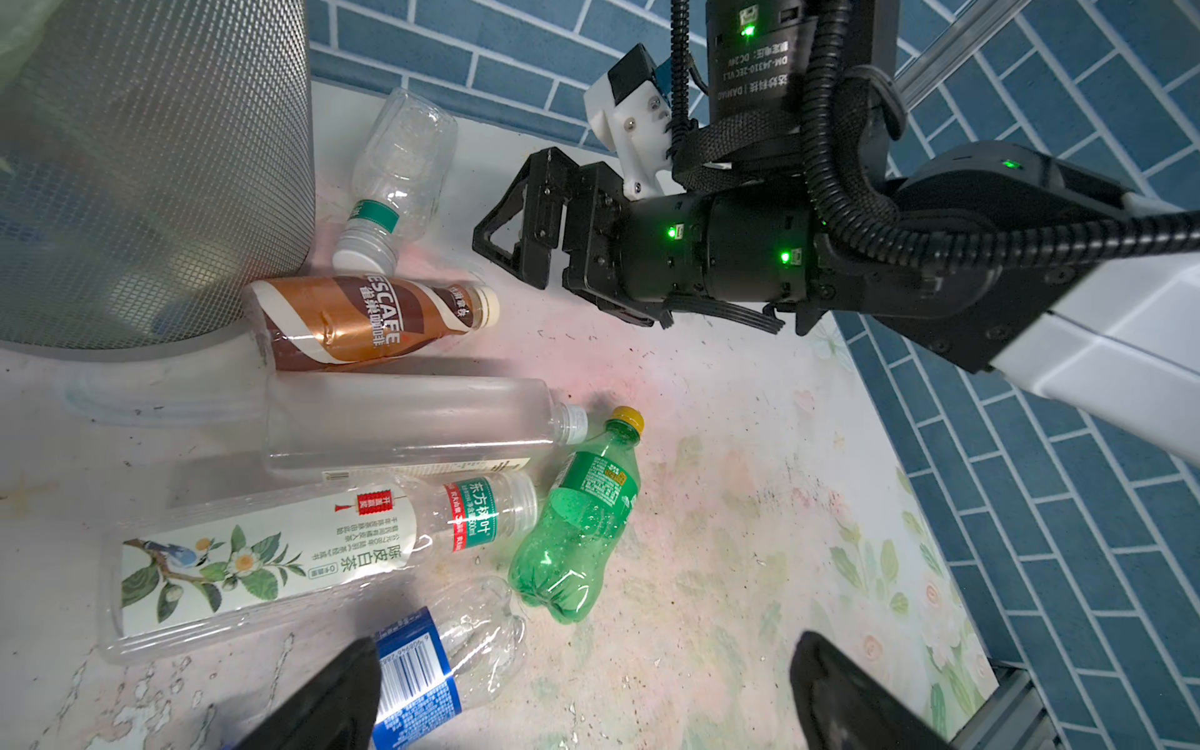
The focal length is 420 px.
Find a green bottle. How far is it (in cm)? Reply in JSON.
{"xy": [556, 571], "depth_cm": 27.1}
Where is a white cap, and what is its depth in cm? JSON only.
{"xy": [569, 415], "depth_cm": 32.6}
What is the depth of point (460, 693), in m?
0.227
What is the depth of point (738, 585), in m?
0.397
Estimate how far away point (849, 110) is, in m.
0.164
